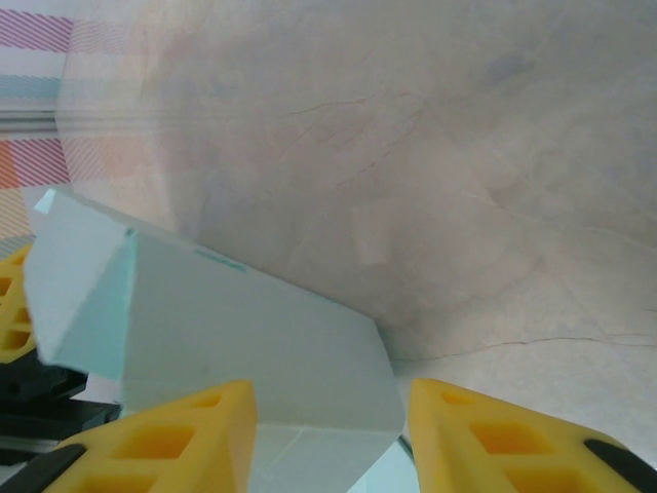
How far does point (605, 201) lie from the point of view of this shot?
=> The camera is 9.7 cm from point (605, 201).
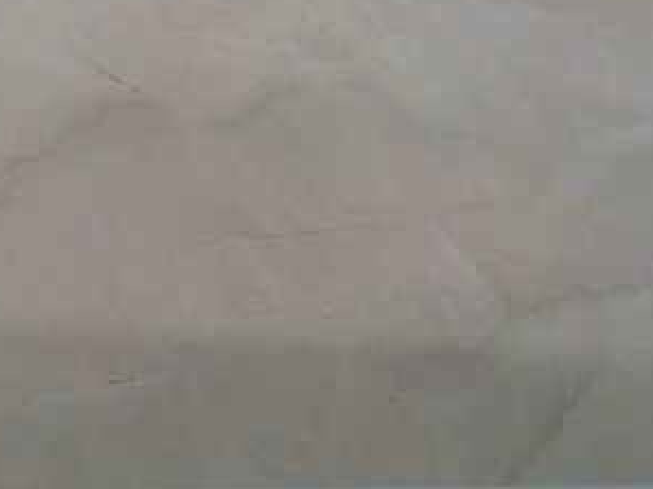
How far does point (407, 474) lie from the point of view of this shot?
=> The camera is 24.5 cm from point (407, 474).
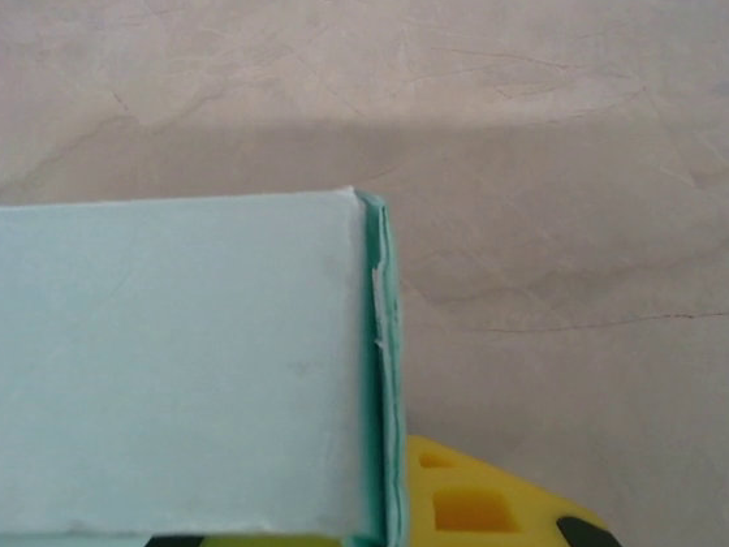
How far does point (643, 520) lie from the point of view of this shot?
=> The camera is 12.9 cm from point (643, 520).
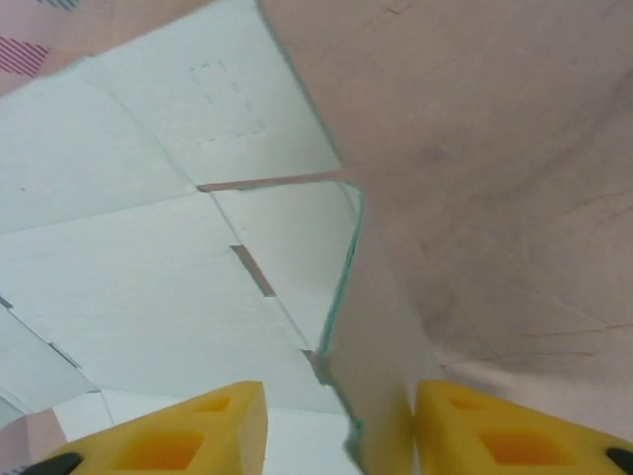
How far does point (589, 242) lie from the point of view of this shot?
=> The camera is 12.9 cm from point (589, 242).
